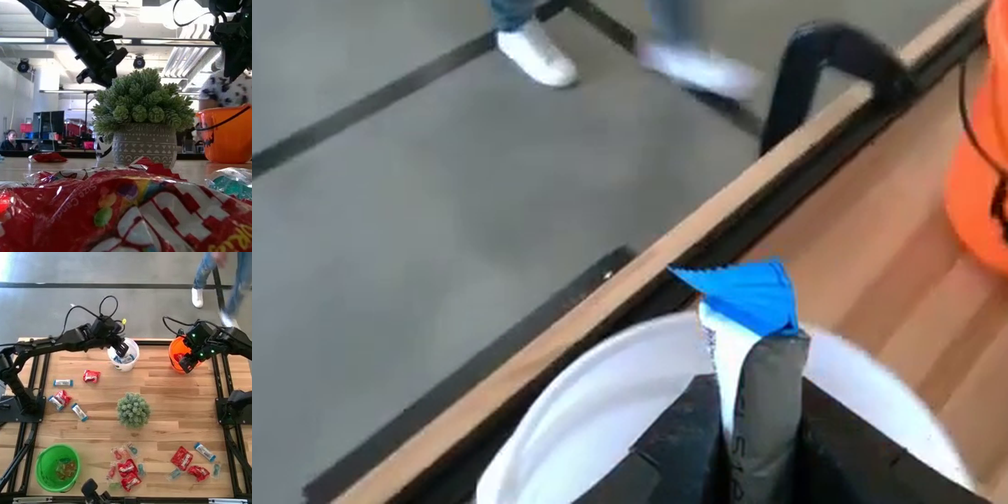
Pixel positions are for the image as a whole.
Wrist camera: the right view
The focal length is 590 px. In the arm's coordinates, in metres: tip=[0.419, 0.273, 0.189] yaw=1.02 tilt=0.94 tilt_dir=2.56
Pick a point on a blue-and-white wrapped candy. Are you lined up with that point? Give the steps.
Blue-and-white wrapped candy: pixel (746, 309)
Where the gripper would land, going straight down: (754, 408)
Gap right in the picture ≈ -0.005 m
Gap up in the picture ≈ 0.002 m
Picture right, in the arm's axes = (cos(yaw), sin(yaw)) = (cos(1.02), sin(1.02)) = (0.523, 0.852)
Picture up, in the arm's axes = (-sin(yaw), cos(yaw)) = (-0.852, 0.523)
Move = gap right × picture right + gap up × picture up = -0.005 × (0.523, 0.852) + 0.002 × (-0.852, 0.523) = (-0.004, -0.003) m
New position = tip + move = (0.419, 0.273) + (-0.004, -0.003) = (0.415, 0.270) m
Length of the move = √((-0.004)² + (-0.003)²) = 0.005 m
Lined up (within 0.02 m)? 0.005 < 0.02, so yes
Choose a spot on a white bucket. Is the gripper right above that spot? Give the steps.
White bucket: pixel (568, 427)
Where the gripper would land, going straight down: (754, 408)
Gap right in the picture ≈ -0.052 m
Gap up in the picture ≈ 0.033 m, ignoring height (the point only appears below the landing spot because of the viewpoint)
Picture right, in the arm's axes = (cos(yaw), sin(yaw)) = (cos(1.02), sin(1.02)) = (0.523, 0.852)
Picture up, in the arm's axes = (-sin(yaw), cos(yaw)) = (-0.852, 0.523)
Move = gap right × picture right + gap up × picture up = -0.052 × (0.523, 0.852) + 0.033 × (-0.852, 0.523) = (-0.055, -0.027) m
New position = tip + move = (0.419, 0.273) + (-0.055, -0.027) = (0.364, 0.246) m
Length of the move = √((-0.055)² + (-0.027)²) = 0.061 m
Lined up (within 0.02 m)? 0.061 ≥ 0.02, so no
